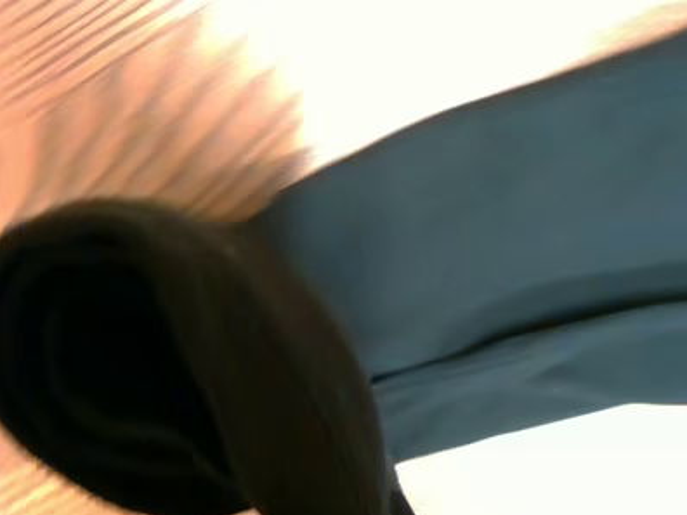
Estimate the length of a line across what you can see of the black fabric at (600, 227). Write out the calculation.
Real span ≈ 15.5 cm
Opposite edges: (575, 71), (629, 402)
Span in the image = sqrt((629 - 575)^2 + (402 - 71)^2) = 335 px
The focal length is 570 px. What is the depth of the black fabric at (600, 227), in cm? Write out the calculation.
Distance = focal length * real span / span in the image = 570 * 15.5 / 335 = 26.4 cm
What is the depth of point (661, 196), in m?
0.251
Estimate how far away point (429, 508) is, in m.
0.303
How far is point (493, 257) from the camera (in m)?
0.254
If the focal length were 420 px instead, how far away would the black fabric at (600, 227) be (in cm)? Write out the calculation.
Distance = focal length * real span / span in the image = 420 * 15.5 / 335 = 19.4 cm
